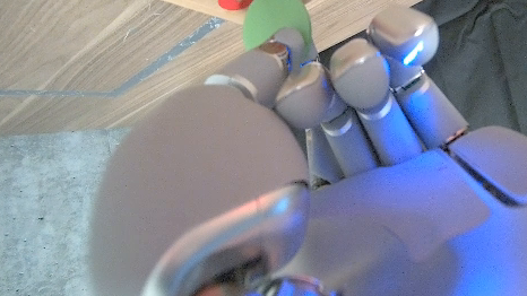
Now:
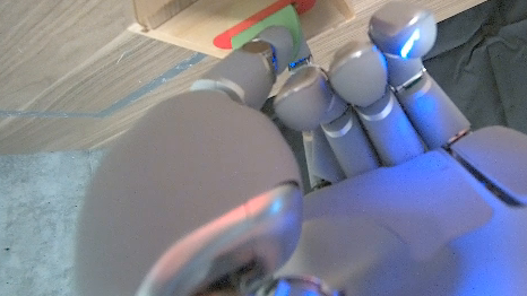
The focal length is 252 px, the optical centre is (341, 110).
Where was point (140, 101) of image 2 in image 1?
[149, 79]
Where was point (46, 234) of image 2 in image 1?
[75, 206]
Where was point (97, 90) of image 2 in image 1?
[108, 69]
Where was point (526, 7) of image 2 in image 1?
out of view
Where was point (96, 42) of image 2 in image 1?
[102, 20]
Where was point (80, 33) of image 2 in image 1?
[86, 11]
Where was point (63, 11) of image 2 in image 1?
out of view
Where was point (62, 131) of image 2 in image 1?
[80, 110]
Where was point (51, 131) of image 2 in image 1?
[70, 110]
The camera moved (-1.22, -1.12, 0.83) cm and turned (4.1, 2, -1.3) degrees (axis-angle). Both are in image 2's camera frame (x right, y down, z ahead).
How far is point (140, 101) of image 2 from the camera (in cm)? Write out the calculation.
Match in image 1: (149, 79)
Lens distortion: small
Without the rotation = (149, 79) rotated by (-4.1, -2, 1.3) degrees = (137, 92)
Shift in y = 92 - 101 = -9 px, too small to triangulate
Depth ≈ 38.9 cm
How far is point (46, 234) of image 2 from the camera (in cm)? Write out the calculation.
Match in image 1: (75, 206)
Lens distortion: small, but non-square pixels can throw off triangulation
Depth ≈ 47.3 cm
